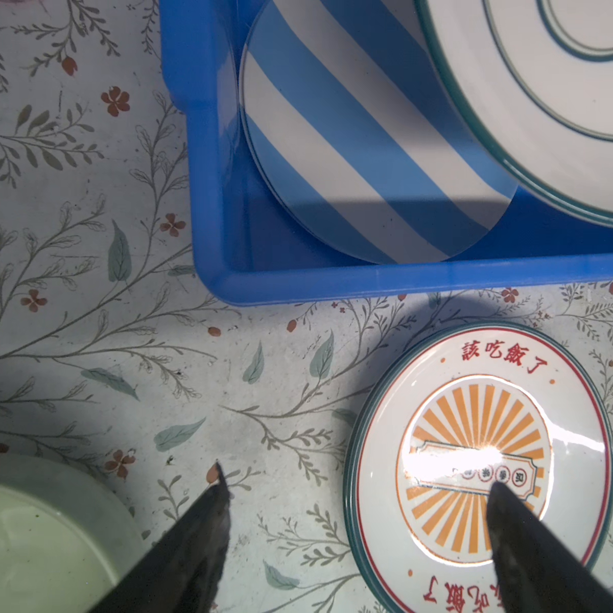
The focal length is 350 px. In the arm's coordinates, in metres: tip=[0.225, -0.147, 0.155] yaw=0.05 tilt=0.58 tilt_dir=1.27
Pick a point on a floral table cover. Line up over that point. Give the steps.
Floral table cover: pixel (53, 341)
Spot straight below the gripper: (304, 403)
Gap right in the image ≈ -0.149 m
Gap up in the image ≈ 0.041 m
Image right, in the arm's axes = (cos(yaw), sin(yaw)) = (cos(0.05), sin(0.05)) = (0.999, 0.050)
Image up, in the arm's axes = (-sin(yaw), cos(yaw)) = (-0.050, 0.999)
Move = gap right · image right + gap up · image up = -0.149 · (0.999, 0.050) + 0.041 · (-0.050, 0.999) = (-0.151, 0.034) m
Target = tip + move = (0.225, -0.147) + (-0.151, 0.034) = (0.074, -0.113) m
Length of the move = √((-0.151)² + 0.034²) = 0.155 m
Lined up before the move (within 0.02 m)? 0.155 ≥ 0.02, so no
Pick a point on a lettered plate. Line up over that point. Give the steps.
Lettered plate: pixel (485, 409)
Spot straight below the gripper: (304, 403)
Gap right in the image ≈ 0.133 m
Gap up in the image ≈ -0.009 m
Image right, in the arm's axes = (cos(yaw), sin(yaw)) = (cos(0.05), sin(0.05)) = (0.999, 0.050)
Image up, in the arm's axes = (-sin(yaw), cos(yaw)) = (-0.050, 0.999)
Move = gap right · image right + gap up · image up = 0.133 · (0.999, 0.050) + (-0.009) · (-0.050, 0.999) = (0.133, -0.002) m
Target = tip + move = (0.225, -0.147) + (0.133, -0.002) = (0.358, -0.149) m
Length of the move = √(0.133² + (-0.002)²) = 0.133 m
Lined up before the move (within 0.02 m)? 0.133 ≥ 0.02, so no
